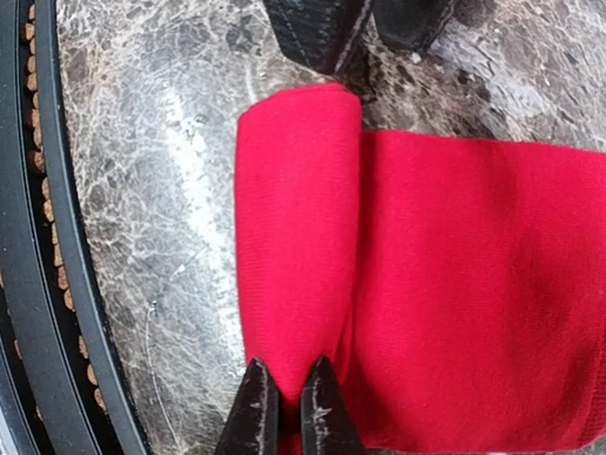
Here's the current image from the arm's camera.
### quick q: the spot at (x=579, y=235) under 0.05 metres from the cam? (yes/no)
No.

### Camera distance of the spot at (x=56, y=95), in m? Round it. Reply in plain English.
From the viewpoint of this photo, the spot at (x=56, y=95) is 0.11 metres away.

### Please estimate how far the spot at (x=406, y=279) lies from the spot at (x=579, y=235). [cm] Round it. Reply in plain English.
The spot at (x=579, y=235) lies at a distance from the spot at (x=406, y=279) of about 5 centimetres.

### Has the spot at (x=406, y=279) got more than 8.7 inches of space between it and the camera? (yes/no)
No.

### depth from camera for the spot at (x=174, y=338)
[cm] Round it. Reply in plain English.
The camera sees the spot at (x=174, y=338) at a depth of 10 centimetres.

